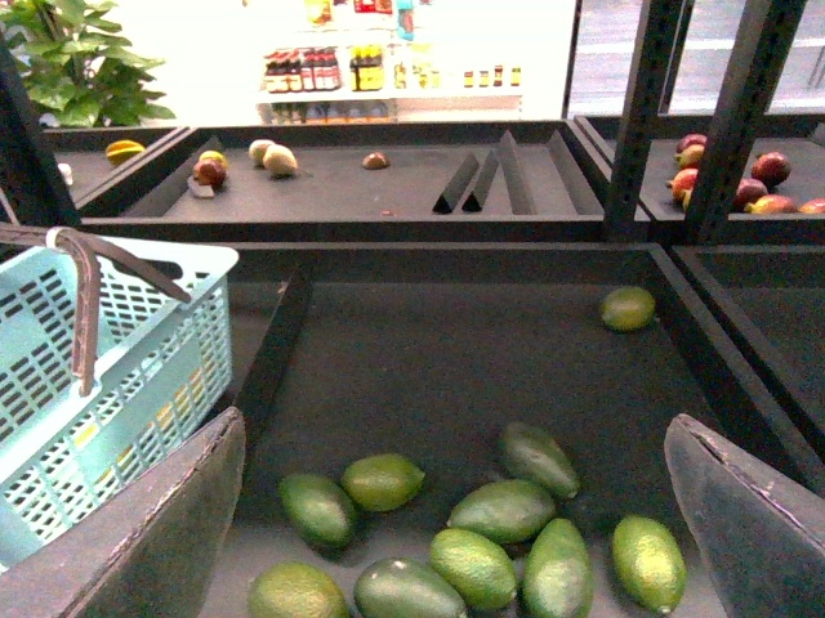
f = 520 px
Relative to the gripper, how far over to the left or right is the basket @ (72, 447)?
28.4 cm left
Along the direction of approach, how far does the basket lie ahead of the tips?
approx. 22.6 cm
